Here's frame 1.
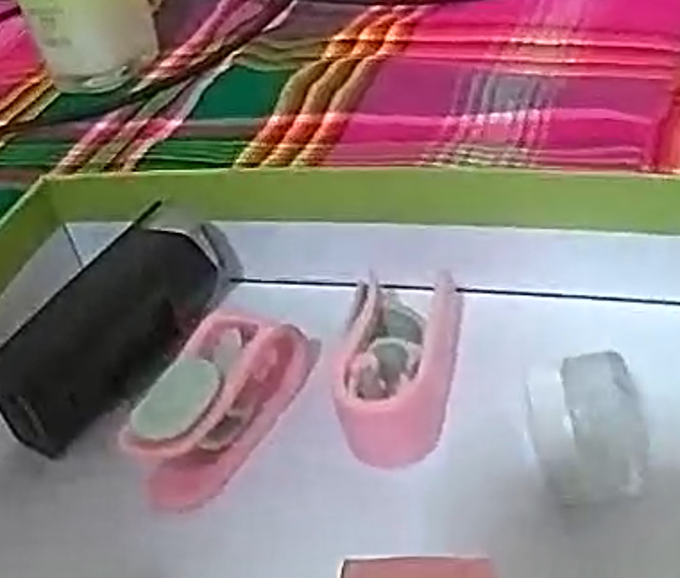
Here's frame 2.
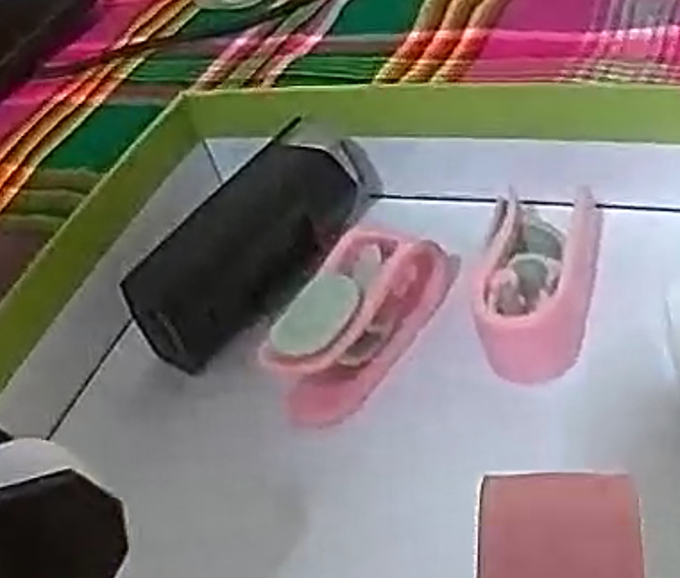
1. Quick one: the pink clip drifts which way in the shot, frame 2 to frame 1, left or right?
Left
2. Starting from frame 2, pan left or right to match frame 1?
Right
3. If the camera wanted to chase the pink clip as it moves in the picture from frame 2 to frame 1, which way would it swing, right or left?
Left
